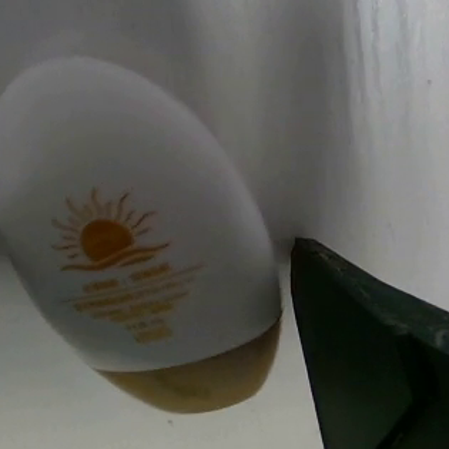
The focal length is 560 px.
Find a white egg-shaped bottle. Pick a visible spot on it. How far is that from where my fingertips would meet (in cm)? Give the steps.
Where the fingertips would meet: pixel (134, 248), depth ~ 14.9 cm
White egg-shaped bottle: pixel (123, 193), depth ~ 12.1 cm
Ahead = object depth - fingertip depth = 12.1 - 14.9 = -2.8 cm
Right of the fingertips ~ -0.1 cm
Down from the fingertips ~ -1.5 cm
Distance = sqrt(ahead**2 + right**2 + down**2) = sqrt((-2.8)**2 + (-0.1)**2 + (-1.5)**2) = 3.2 cm
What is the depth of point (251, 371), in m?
0.147
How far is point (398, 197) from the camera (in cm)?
14.1
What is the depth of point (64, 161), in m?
0.122
